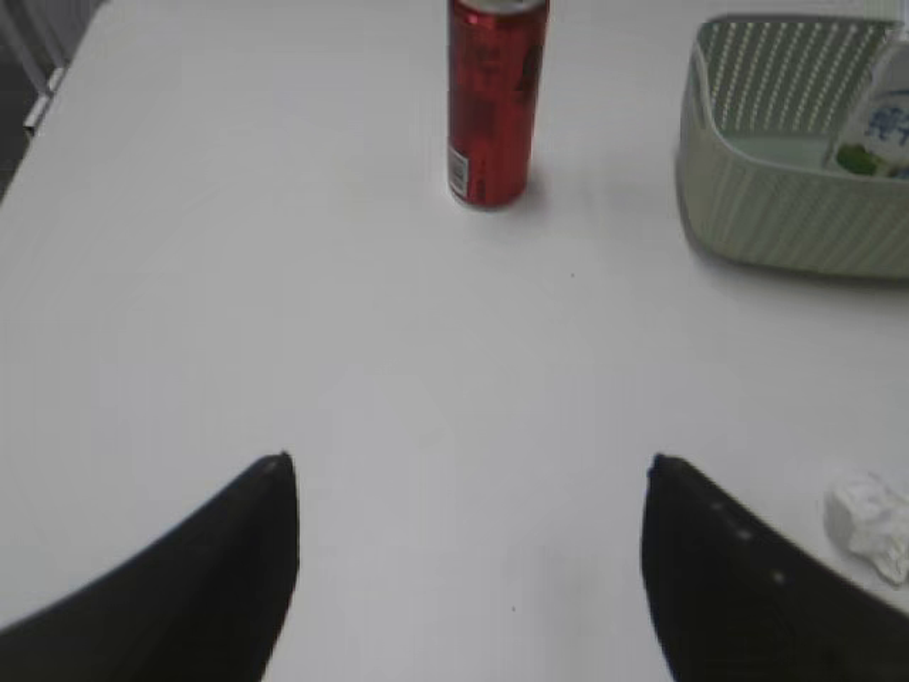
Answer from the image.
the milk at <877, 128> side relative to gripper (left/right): Right.
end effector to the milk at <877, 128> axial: 36.2 cm.
